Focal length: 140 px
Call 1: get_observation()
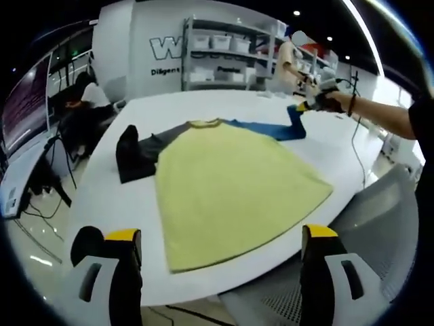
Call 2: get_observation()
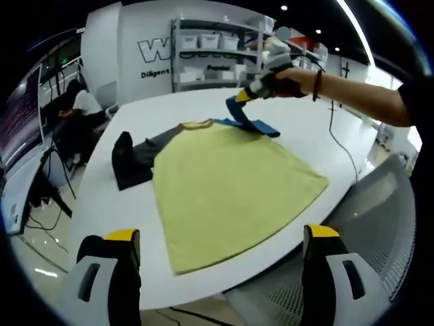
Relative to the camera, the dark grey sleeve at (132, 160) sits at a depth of 28 cm.
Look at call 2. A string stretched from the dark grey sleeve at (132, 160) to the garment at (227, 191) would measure 22 cm.
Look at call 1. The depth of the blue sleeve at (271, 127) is 51 cm.
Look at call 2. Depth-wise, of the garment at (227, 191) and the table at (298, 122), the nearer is the garment.
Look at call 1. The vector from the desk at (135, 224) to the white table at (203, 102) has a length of 72 cm.
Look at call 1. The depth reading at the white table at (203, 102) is 76 cm.
